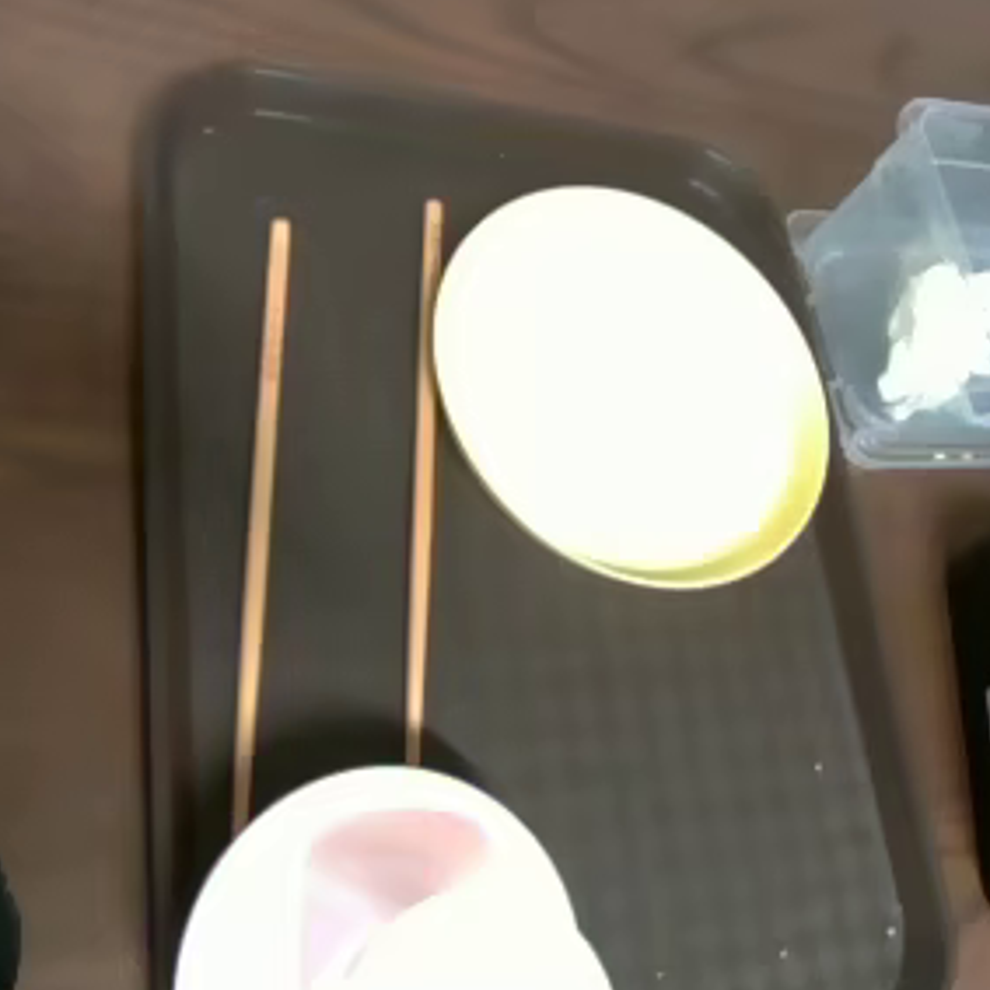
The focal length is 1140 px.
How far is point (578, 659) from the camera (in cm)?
43.7
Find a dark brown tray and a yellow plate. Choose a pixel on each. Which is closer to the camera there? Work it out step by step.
Dark brown tray: at (662, 715), depth: about 44.4 cm
Yellow plate: at (624, 365), depth: about 49.4 cm
Depths: 44.4 < 49.4
Closer: dark brown tray
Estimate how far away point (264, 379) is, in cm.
42.4
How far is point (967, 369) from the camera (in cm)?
46.9
